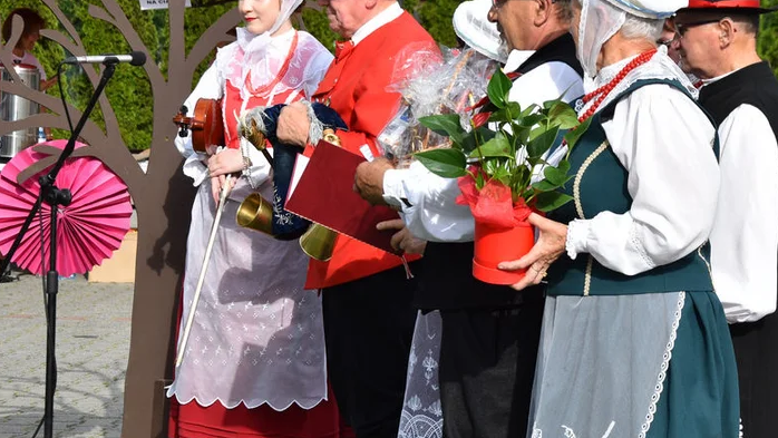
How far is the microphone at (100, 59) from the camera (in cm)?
439.1
